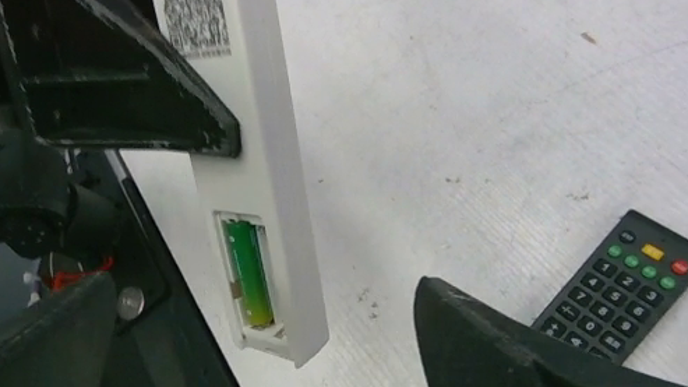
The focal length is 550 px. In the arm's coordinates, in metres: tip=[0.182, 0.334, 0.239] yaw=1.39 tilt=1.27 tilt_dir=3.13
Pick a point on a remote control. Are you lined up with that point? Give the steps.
Remote control: pixel (641, 268)
Where the gripper would land if lowered vertically: (450, 364)
Error right in the image: about 0.111 m
Error up in the image: about 0.044 m
Image right, in the arm's axes = (cos(yaw), sin(yaw)) = (cos(1.39), sin(1.39)) = (0.180, 0.984)
Image up, in the arm's axes = (-sin(yaw), cos(yaw)) = (-0.984, 0.180)
Move = error right * image right + error up * image up = 0.111 * (0.180, 0.984) + 0.044 * (-0.984, 0.180) = (-0.023, 0.117) m
New position = tip + move = (0.182, 0.334) + (-0.023, 0.117) = (0.159, 0.451) m
Distance to move = sqrt((-0.023)^2 + 0.117^2) = 0.119 m
Lined up (within 0.02 m)? 0.119 >= 0.02, so no
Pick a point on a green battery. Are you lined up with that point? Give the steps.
Green battery: pixel (243, 246)
Where the gripper would land if lowered vertically: (450, 364)
Error right in the image: about -0.025 m
Error up in the image: about 0.023 m
Image right, in the arm's axes = (cos(yaw), sin(yaw)) = (cos(1.39), sin(1.39)) = (0.180, 0.984)
Image up, in the arm's axes = (-sin(yaw), cos(yaw)) = (-0.984, 0.180)
Move = error right * image right + error up * image up = -0.025 * (0.180, 0.984) + 0.023 * (-0.984, 0.180) = (-0.027, -0.020) m
New position = tip + move = (0.182, 0.334) + (-0.027, -0.020) = (0.155, 0.314) m
Distance to move = sqrt((-0.027)^2 + (-0.020)^2) = 0.034 m
Lined up (within 0.02 m)? 0.034 >= 0.02, so no
